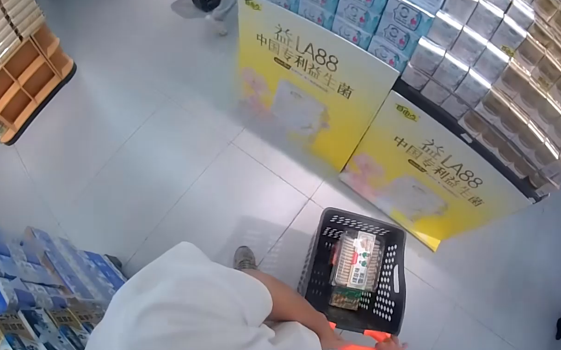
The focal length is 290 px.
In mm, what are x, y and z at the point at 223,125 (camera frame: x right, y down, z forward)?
(-369, -321, 1803)

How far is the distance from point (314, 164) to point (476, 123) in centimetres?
99.3

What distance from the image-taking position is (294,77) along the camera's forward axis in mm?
1340

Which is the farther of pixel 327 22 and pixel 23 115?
pixel 23 115

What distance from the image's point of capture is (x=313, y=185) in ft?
5.499

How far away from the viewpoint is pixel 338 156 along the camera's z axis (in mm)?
1599

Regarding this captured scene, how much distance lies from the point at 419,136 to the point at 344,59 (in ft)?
1.448

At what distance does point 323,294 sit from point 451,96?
112.8 centimetres

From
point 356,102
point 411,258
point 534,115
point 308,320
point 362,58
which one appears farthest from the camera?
point 411,258

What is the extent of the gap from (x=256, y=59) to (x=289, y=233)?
955 millimetres

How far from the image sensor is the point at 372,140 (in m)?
1.314

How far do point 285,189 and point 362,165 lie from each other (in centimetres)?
46.9

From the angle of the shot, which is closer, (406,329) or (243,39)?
(243,39)

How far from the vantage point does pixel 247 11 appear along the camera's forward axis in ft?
3.754

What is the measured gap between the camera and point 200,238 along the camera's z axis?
153.9 cm

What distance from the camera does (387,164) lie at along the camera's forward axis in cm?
139.4

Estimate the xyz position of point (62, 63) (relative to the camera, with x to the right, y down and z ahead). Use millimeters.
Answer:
(-1767, -916, 1691)

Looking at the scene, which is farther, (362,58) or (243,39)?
(243,39)

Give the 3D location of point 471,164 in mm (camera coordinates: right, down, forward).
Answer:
(778, -47, 980)

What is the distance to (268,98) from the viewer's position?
1.633 meters

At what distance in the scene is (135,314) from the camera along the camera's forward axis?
15.4cm

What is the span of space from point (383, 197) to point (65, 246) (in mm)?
1737

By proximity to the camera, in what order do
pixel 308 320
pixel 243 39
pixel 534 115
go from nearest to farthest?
1. pixel 308 320
2. pixel 534 115
3. pixel 243 39
